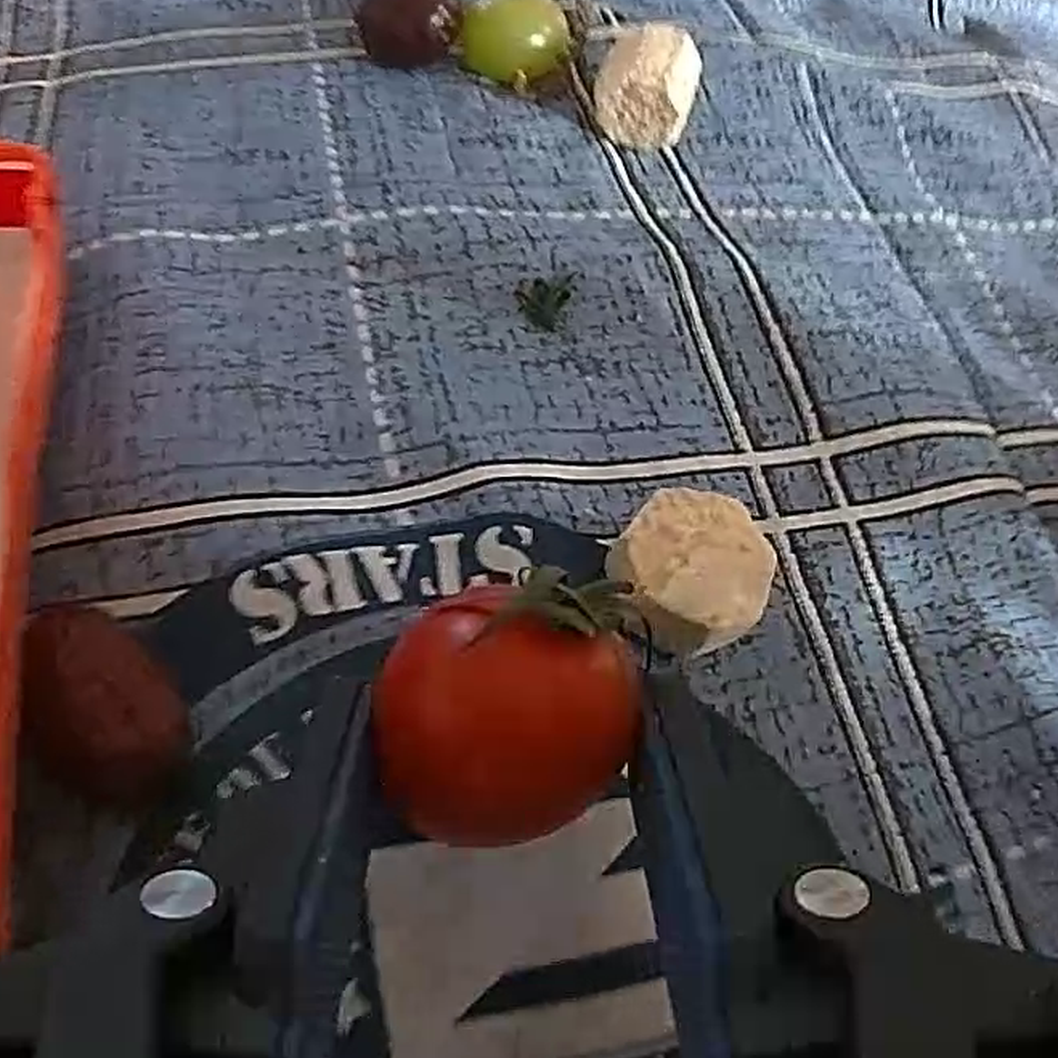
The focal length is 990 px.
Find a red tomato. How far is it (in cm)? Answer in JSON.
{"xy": [508, 736], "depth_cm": 10.3}
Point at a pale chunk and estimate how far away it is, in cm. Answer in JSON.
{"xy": [692, 567], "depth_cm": 15.1}
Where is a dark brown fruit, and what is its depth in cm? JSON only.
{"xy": [103, 703], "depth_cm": 12.8}
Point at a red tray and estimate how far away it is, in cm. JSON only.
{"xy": [42, 297], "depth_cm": 15.0}
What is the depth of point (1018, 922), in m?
0.14
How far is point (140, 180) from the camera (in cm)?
20.8
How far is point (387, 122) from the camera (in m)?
0.23
